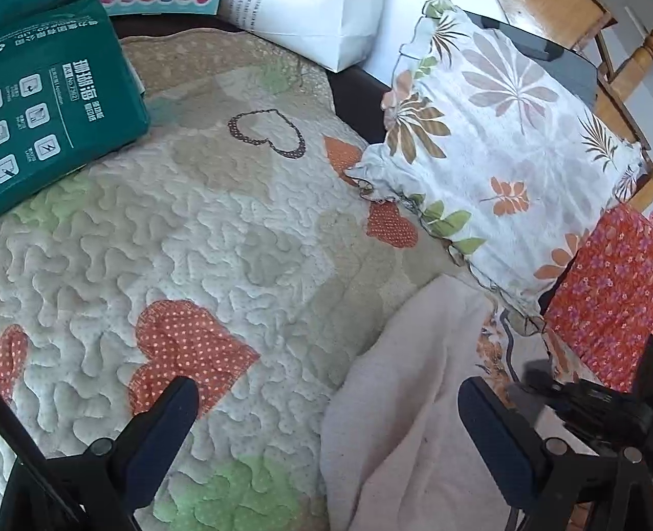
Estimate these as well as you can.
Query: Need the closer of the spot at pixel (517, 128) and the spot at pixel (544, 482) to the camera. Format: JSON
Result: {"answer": "spot at pixel (544, 482)"}
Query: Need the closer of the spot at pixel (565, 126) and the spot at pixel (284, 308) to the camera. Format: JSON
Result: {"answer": "spot at pixel (284, 308)"}
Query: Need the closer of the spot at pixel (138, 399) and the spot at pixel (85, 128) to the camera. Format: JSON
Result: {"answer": "spot at pixel (138, 399)"}
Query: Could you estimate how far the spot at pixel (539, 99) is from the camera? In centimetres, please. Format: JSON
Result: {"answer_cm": 36.2}
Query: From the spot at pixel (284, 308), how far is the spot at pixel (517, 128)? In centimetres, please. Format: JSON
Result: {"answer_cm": 43.2}
